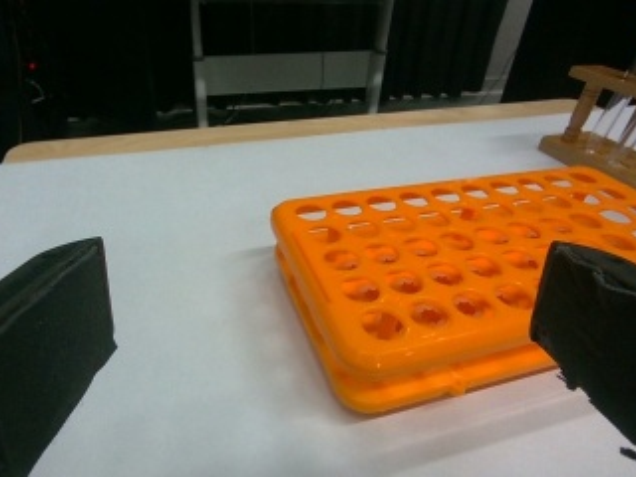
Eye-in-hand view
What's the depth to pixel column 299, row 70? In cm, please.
Roughly 177.2cm.
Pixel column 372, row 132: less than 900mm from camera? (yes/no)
yes
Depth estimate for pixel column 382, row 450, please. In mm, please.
Close to 190mm.
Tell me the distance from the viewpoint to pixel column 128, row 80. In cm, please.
Close to 154.4cm.
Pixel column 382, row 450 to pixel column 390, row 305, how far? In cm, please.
Roughly 6.3cm.
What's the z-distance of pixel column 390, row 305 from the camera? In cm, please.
Approximately 19.5cm.
